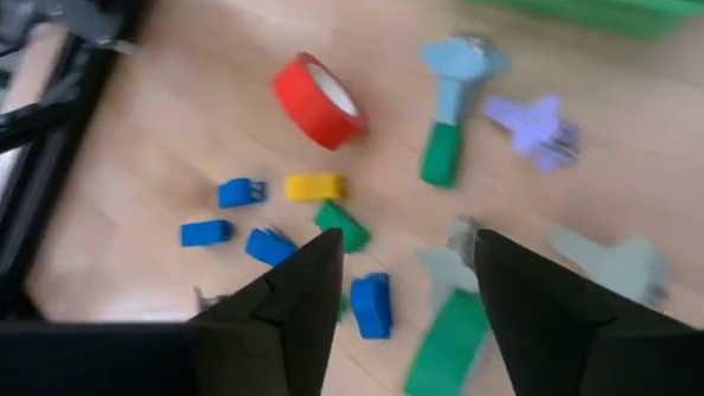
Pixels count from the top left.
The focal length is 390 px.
Question: Looking through the wrist camera, do I go up or down to face the green basket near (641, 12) head-on?
Answer: up

Question: My fingers vs the green basket: how far apart, left to right, in mm? Digits only. Use signs: + is right.
Answer: 106

Question: Looking down the gripper's axis, how far ahead of the tips is the green basket, in mm? Digits only.
Answer: 89

